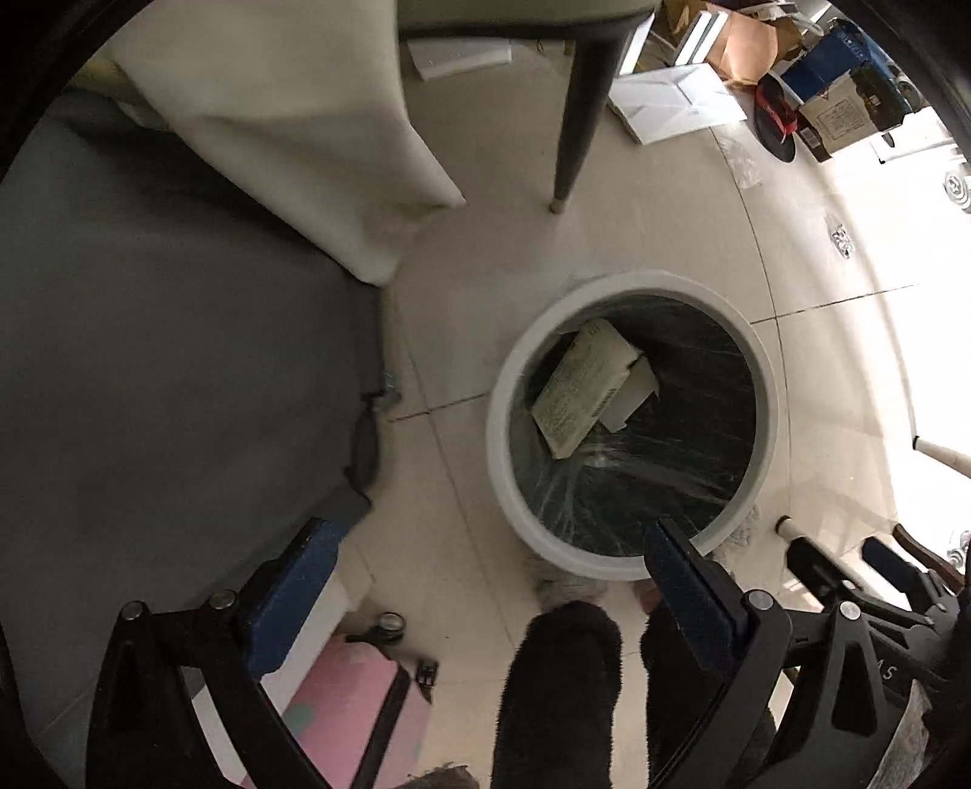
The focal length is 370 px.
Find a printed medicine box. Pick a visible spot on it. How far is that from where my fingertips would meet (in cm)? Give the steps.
Where the fingertips would meet: pixel (487, 506), depth ≈ 13.1 cm
Printed medicine box: pixel (583, 389), depth ≈ 35.4 cm
Ahead = object depth - fingertip depth = 35.4 - 13.1 = 22.3 cm
Right of the fingertips ≈ 9.4 cm
Down from the fingertips ≈ -5.5 cm
Distance = √(ahead² + right² + down²) = √(22.3² + 9.4² + (-5.5)²) = 24.8 cm
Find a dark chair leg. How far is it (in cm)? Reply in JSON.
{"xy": [577, 116], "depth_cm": 21.4}
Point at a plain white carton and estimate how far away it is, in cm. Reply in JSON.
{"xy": [638, 395], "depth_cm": 40.5}
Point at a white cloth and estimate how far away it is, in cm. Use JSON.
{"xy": [292, 140], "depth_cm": 15.3}
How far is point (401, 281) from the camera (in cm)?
50.7
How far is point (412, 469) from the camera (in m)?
0.555
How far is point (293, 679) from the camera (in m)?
0.335
